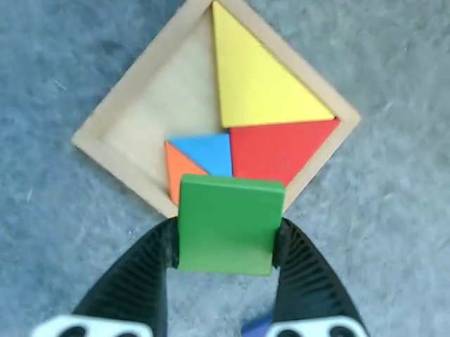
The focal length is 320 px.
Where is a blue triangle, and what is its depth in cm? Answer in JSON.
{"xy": [209, 151], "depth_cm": 18.0}
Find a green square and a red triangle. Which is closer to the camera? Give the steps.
Green square: at (228, 215), depth ≈ 11.0 cm
Red triangle: at (268, 152), depth ≈ 18.6 cm
Depths: 11.0 < 18.6
Answer: green square
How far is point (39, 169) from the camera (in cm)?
17.7
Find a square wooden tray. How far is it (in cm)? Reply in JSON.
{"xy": [164, 98], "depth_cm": 18.2}
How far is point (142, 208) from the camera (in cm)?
18.7
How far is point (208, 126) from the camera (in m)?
0.19
